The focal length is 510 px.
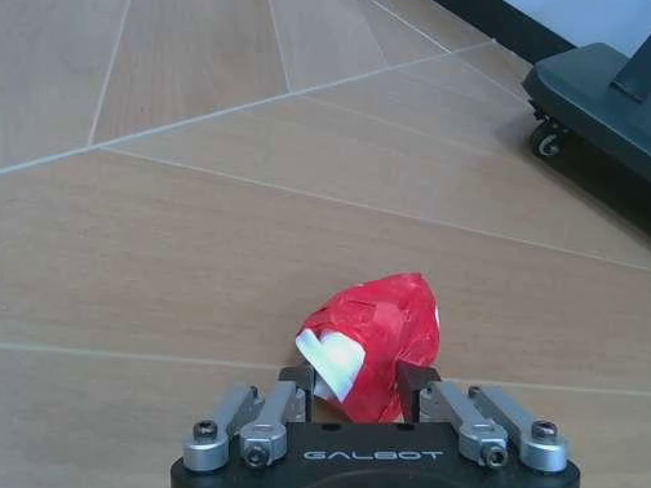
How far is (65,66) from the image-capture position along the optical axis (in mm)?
345

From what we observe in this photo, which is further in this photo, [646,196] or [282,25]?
[646,196]

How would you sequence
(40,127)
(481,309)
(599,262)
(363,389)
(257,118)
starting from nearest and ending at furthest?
(363,389) < (40,127) < (481,309) < (257,118) < (599,262)

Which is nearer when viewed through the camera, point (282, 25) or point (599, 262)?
point (599, 262)

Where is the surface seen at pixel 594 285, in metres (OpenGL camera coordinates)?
(0.225, -0.035, -0.415)

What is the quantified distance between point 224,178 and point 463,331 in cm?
17.8

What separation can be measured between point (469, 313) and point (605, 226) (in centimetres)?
27.7

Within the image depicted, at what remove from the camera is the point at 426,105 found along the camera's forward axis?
1.832 feet

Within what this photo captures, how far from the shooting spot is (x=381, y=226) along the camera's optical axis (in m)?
0.356

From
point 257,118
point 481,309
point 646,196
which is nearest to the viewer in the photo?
point 481,309

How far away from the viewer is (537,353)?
1.056ft

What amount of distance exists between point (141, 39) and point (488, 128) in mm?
379

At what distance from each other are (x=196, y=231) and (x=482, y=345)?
0.183 metres

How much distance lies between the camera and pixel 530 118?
67.3cm

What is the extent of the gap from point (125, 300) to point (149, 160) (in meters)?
0.109

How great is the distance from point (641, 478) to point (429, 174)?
269 mm

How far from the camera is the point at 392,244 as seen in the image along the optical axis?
0.345m

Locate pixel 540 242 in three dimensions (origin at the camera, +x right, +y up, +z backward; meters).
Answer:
(0.186, 0.001, -0.433)

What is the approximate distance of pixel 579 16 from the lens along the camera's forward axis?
0.841 meters

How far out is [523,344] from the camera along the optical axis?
0.323 m

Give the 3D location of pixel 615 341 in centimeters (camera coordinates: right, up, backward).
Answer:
(21.5, -7.3, -36.8)

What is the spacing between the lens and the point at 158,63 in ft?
1.295
